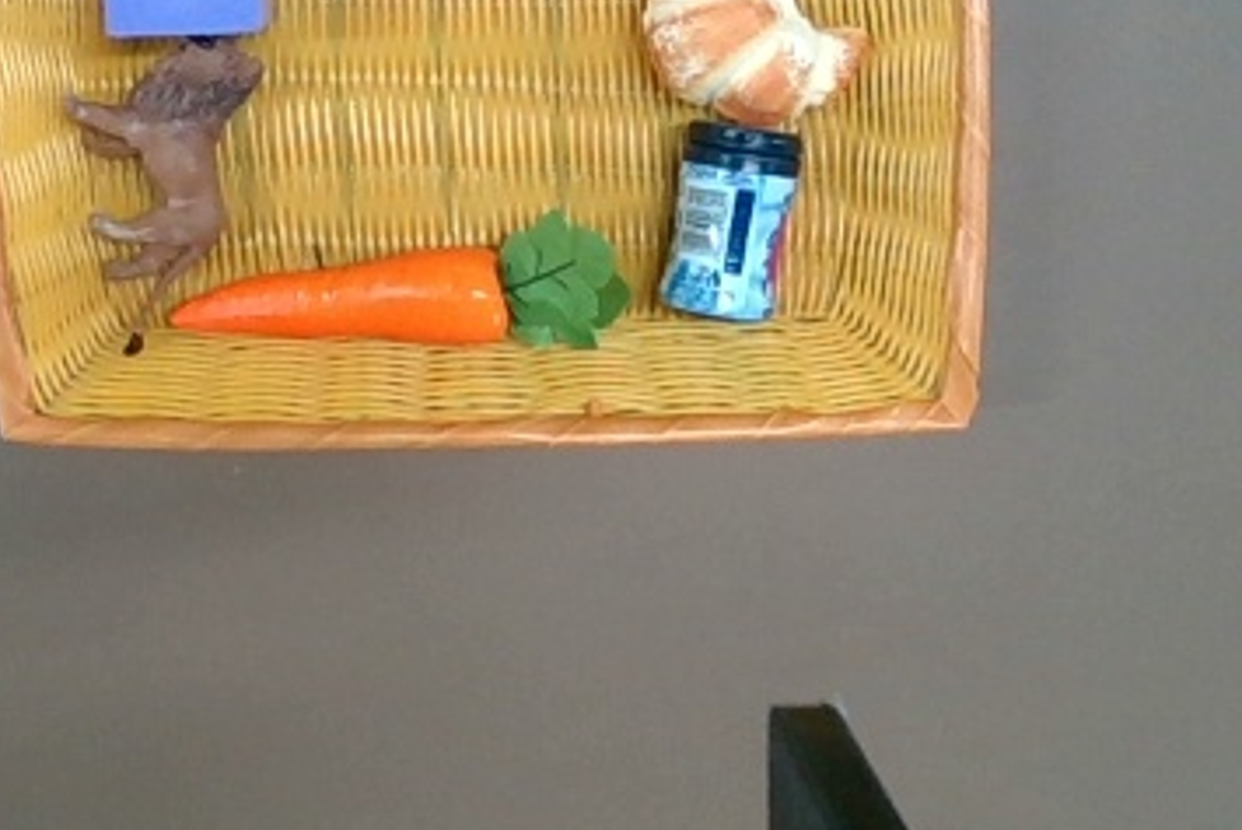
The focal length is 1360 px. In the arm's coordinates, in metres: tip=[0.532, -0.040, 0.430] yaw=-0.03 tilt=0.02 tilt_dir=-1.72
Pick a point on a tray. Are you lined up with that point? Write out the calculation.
Tray: pixel (460, 411)
Going straight down, the gripper lands at: (432, 252)
Gap right in the picture ≈ 0.011 m
Gap up in the picture ≈ -0.061 m
Picture right, in the arm's axes = (cos(yaw), sin(yaw)) = (cos(-0.03), sin(-0.03)) = (1.000, -0.030)
Picture up, in the arm's axes = (-sin(yaw), cos(yaw)) = (0.030, 1.000)
Move = gap right × picture right + gap up × picture up = 0.011 × (1.000, -0.030) + (-0.061) × (0.030, 1.000) = (0.009, -0.061) m
Target = tip + move = (0.532, -0.040) + (0.009, -0.061) = (0.541, -0.101) m
Distance to move = √(0.009² + (-0.061)²) = 0.062 m
Lined up (within 0.02 m)? 0.062 ≥ 0.02, so no
